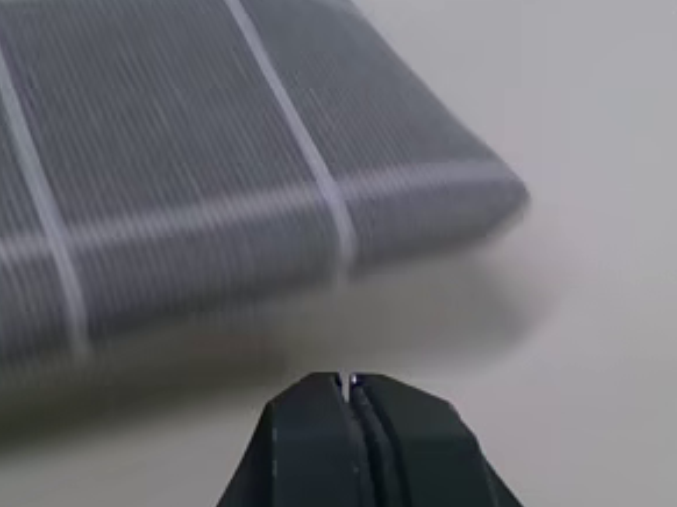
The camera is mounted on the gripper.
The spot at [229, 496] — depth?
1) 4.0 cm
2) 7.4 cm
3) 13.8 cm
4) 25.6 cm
2
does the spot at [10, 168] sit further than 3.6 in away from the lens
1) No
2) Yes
2
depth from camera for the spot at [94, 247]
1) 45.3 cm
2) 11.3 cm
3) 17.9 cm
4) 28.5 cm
2
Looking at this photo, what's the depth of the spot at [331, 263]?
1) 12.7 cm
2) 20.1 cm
1
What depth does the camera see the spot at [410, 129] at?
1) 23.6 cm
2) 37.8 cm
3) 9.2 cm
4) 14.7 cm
4
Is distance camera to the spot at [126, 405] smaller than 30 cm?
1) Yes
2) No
1
